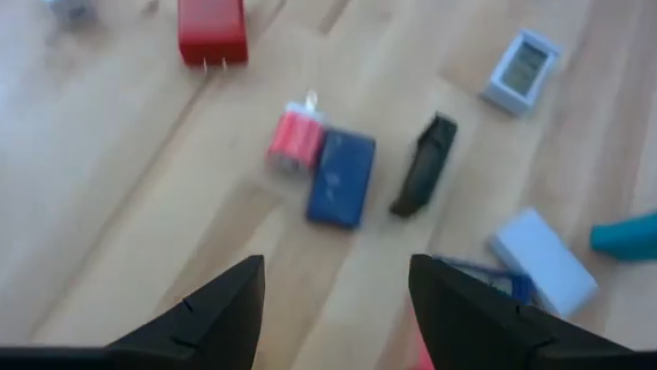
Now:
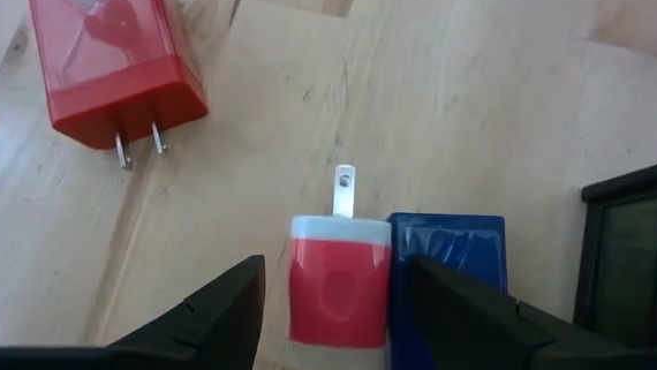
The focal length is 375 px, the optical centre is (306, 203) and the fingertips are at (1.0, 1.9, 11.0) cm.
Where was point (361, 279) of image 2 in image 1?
[310, 135]
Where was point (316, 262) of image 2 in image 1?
[293, 122]
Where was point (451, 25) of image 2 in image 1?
[376, 52]
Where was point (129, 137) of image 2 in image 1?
[207, 63]
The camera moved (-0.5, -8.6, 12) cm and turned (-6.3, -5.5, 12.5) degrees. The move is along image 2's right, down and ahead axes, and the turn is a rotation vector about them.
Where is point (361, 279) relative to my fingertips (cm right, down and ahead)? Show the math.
In image 1: (310, 135)
Lens distortion: small
With the camera's turn undone = (310, 135) rotated by (6.3, 5.5, -12.5) degrees = (327, 88)
Shift in y = 88 - 279 = -191 px
Pixels from centre = 88 - 203 = -115 px
Depth = (focal length × move down - pixels from centre × move ahead) / shift = (375 × (-8.6) - (-115) × 12) / (-191) = (-3225 - (-1380)) / (-191) = -1845 / (-191) = 9.7 cm
Right of the camera = (x - centre x) × depth / focal length = (361 - 306) × 9.7 / 375 = 1.4 cm
Down from the camera = (y - centre y) × depth / focal length = (279 - 203) × 9.7 / 375 = 2.0 cm
From the fingertips = (right, down, depth) - fingertips = (1.4, 2.0, 9.7) - (1.0, 1.9, 11.0) = (0.4, 0.1, -1.3) cm
Would the fingertips close on that exact spot? yes
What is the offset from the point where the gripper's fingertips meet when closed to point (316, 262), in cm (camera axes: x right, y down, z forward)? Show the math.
In image 1: (293, 122)
Lens distortion: small
With the camera's turn undone = (293, 122) rotated by (6.3, 5.5, -12.5) degrees = (307, 79)
Shift in y = 79 - 262 = -183 px
Pixels from centre = 79 - 203 = -124 px
Depth = (focal length × move down - pixels from centre × move ahead) / shift = (375 × (-8.6) - (-124) × 12) / (-183) = (-3225 - (-1488)) / (-183) = -1737 / (-183) = 9.5 cm
Right of the camera = (x - centre x) × depth / focal length = (316 - 306) × 9.5 / 375 = 0.3 cm
Down from the camera = (y - centre y) × depth / focal length = (262 - 203) × 9.5 / 375 = 1.5 cm
From the fingertips = (right, down, depth) - fingertips = (0.3, 1.5, 9.5) - (1.0, 1.9, 11.0) = (-0.7, -0.4, -1.5) cm
Would the fingertips close on that exact spot? yes
